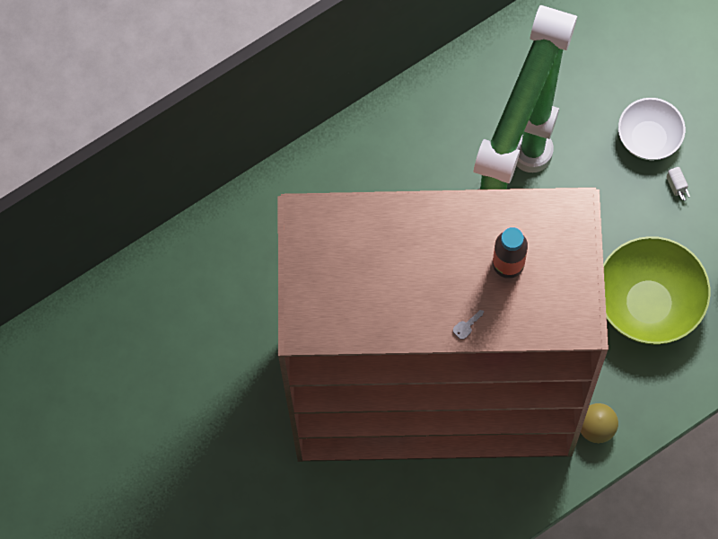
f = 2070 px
the bowl located at x=654, y=290 distance to camera	358 centimetres
range to the surface at x=564, y=335	291 centimetres
the surface at x=530, y=87 → the key located at x=466, y=326 length	49 centimetres
depth of the bottle located at x=510, y=252	286 centimetres
depth order the surface at x=315, y=300 vs the ball located at x=599, y=423 - farther	The ball located at x=599, y=423
